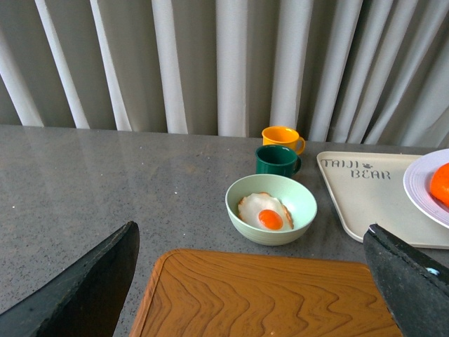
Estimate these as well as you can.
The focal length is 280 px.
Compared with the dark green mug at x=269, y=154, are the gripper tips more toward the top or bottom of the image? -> The gripper tips are closer to the bottom edge than the dark green mug at x=269, y=154.
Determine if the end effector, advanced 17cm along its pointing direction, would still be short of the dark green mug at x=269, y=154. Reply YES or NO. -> YES
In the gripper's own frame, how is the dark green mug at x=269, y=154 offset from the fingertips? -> The gripper should go 7.7cm right, 16.6cm down and 39.7cm forward.
